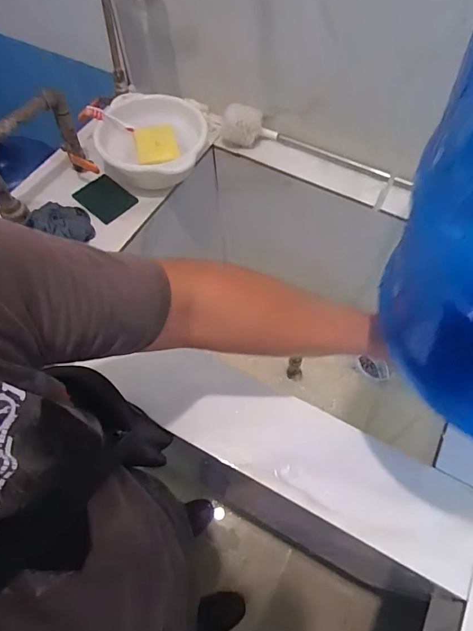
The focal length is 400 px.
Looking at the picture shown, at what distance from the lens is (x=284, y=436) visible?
1.813ft

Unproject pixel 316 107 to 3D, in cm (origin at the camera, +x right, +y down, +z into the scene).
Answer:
(15.1, -39.0, 76.8)

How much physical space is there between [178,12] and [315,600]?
4.954ft

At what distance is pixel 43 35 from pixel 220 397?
3.010ft

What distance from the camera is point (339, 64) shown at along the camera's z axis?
69.0 centimetres

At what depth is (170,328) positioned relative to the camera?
0.41 meters

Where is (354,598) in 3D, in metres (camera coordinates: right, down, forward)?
(0.351, 0.838, 1.181)

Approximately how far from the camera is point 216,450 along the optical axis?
1.806 ft

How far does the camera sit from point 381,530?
1.631 ft

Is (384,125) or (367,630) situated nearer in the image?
(384,125)

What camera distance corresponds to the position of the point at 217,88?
801 mm

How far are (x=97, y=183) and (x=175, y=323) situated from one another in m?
0.48

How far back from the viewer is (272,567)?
126.9 centimetres

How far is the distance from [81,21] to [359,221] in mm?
667

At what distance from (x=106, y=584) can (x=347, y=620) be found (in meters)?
1.16

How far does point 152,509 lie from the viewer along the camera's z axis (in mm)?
427

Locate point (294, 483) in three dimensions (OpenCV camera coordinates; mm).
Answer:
(76, 219, 523)

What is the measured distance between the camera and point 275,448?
0.55 metres

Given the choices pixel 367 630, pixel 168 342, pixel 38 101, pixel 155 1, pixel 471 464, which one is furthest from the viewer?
pixel 367 630

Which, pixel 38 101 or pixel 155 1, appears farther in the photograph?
pixel 155 1

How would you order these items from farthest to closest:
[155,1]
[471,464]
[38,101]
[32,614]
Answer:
1. [155,1]
2. [38,101]
3. [471,464]
4. [32,614]

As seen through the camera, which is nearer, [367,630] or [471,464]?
[471,464]

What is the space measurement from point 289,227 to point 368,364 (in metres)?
0.46
